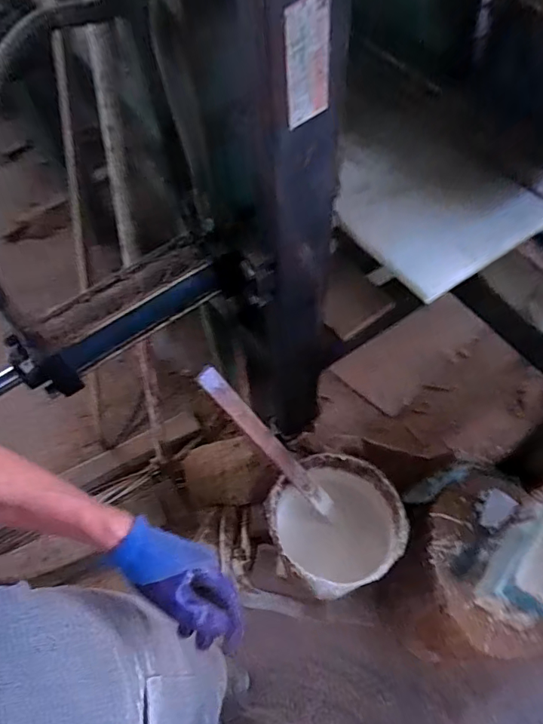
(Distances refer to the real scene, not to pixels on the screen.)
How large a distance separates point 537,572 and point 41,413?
1584 mm

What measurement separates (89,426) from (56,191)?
131.8cm

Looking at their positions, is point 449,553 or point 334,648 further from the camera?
point 334,648

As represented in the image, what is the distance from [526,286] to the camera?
30.58 inches

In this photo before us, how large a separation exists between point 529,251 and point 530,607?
0.566m

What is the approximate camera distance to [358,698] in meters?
1.052

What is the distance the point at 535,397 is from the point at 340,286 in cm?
105.5

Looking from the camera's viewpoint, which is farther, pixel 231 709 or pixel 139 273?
pixel 231 709

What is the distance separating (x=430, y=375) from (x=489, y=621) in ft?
3.004

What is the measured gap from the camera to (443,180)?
0.894 m

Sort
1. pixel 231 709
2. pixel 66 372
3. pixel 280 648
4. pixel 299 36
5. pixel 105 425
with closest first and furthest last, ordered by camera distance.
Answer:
1. pixel 299 36
2. pixel 66 372
3. pixel 231 709
4. pixel 280 648
5. pixel 105 425

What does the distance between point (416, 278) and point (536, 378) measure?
3.713 feet

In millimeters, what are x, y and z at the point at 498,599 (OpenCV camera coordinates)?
(412, 433, 746)

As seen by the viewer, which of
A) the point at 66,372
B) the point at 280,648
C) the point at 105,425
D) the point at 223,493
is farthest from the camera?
the point at 105,425

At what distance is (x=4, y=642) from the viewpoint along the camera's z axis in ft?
0.803

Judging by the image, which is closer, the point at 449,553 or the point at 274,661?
the point at 449,553

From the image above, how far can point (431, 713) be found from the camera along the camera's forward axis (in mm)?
1022

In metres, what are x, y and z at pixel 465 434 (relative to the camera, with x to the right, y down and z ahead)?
(0.695, 0.280, 1.616)

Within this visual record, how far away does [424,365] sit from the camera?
156.1 centimetres

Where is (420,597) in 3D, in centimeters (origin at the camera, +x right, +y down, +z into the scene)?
(35.3, 56.0, 97.4)

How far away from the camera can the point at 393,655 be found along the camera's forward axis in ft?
3.629

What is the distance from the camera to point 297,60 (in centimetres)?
52.7

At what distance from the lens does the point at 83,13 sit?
64.5 centimetres
